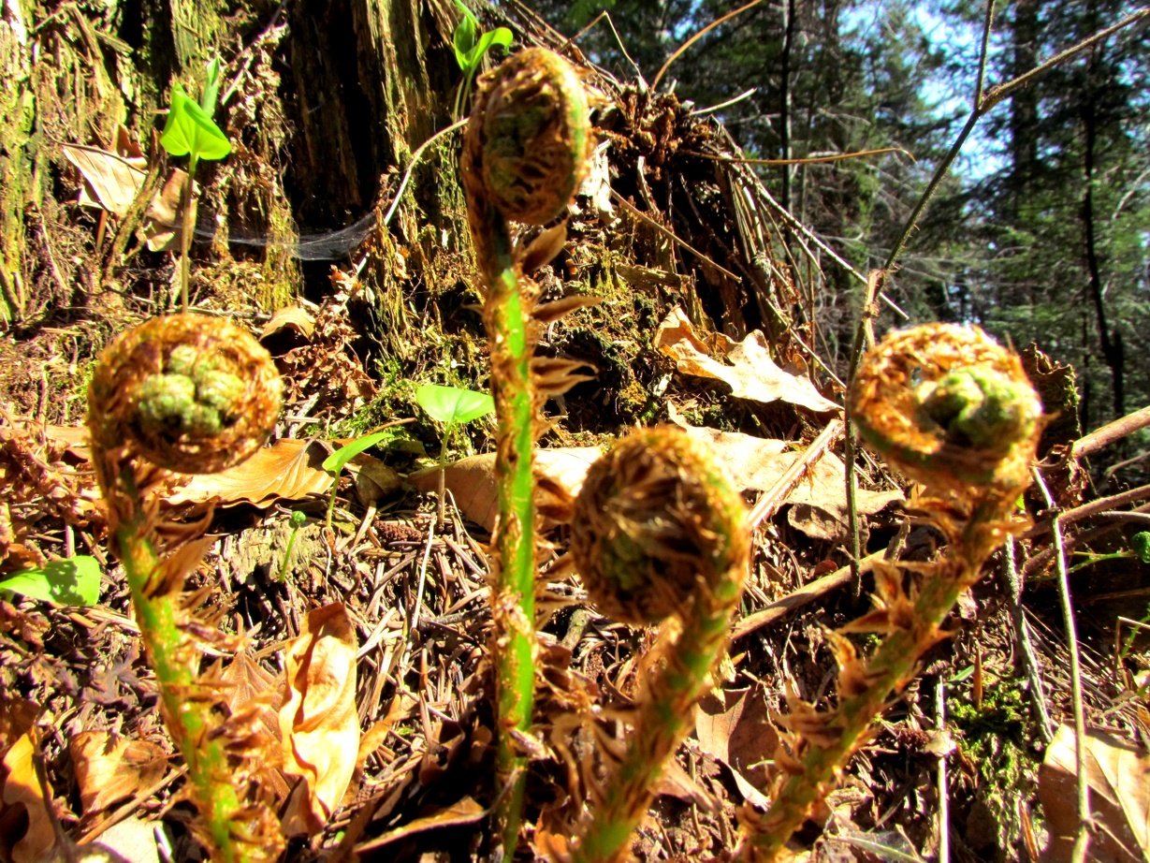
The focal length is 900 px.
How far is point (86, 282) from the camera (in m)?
0.266
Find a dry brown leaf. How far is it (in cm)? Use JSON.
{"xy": [319, 718], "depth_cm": 17.8}
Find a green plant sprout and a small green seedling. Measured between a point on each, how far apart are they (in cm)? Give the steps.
Green plant sprout: at (525, 192), depth ≈ 13.2 cm
Small green seedling: at (192, 145), depth ≈ 21.9 cm
Offset in the image plane ≈ 9.2 cm
Depth offset = 21.9 - 13.2 = 8.7 cm
Total distance = sqrt(offset in the image plane^2 + depth offset^2) = sqrt(9.2^2 + 8.7^2) = 12.7 cm
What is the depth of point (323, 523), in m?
0.226
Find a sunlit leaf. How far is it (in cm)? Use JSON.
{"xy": [356, 450], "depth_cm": 21.6}
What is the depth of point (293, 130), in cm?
31.5
